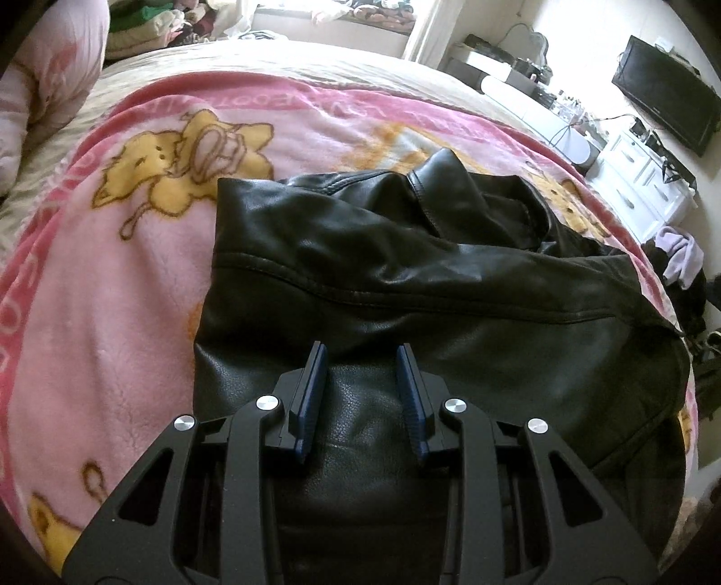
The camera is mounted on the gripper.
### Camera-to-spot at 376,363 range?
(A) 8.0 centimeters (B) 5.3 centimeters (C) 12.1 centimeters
(C) 12.1 centimeters

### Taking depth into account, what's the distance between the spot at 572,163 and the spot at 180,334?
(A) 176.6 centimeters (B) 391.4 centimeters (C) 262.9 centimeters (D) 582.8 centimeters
(A) 176.6 centimeters

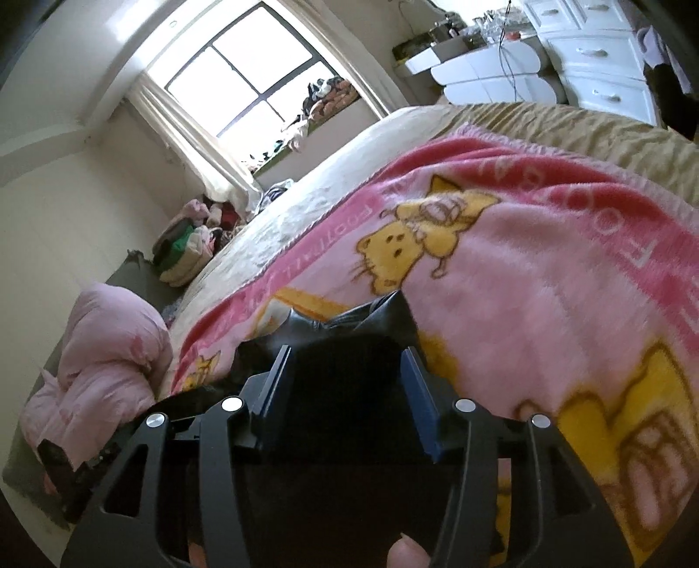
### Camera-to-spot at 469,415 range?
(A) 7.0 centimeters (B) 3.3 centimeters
(A) 7.0 centimeters

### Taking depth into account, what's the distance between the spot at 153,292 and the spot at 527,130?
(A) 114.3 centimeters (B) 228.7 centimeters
(B) 228.7 centimeters

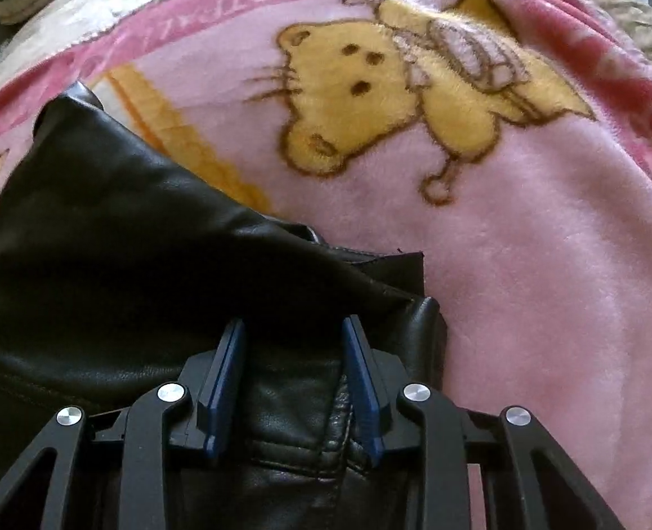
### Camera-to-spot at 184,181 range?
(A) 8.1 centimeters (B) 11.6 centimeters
(B) 11.6 centimeters

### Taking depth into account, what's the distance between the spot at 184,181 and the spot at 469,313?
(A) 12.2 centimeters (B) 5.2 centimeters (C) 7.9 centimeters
(A) 12.2 centimeters

